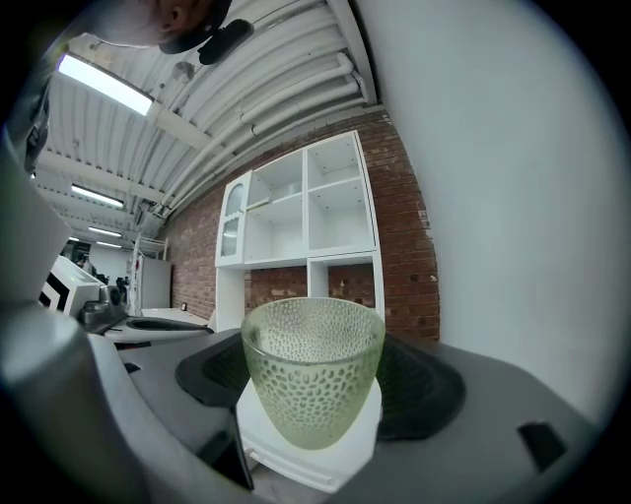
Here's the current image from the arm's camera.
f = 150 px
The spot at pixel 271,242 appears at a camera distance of 1027 mm.
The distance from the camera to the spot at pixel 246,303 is 1135 mm.
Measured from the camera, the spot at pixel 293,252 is 963 mm away.
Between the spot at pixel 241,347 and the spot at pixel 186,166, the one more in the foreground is the spot at pixel 241,347.
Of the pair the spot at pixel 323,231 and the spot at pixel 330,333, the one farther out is the spot at pixel 323,231.
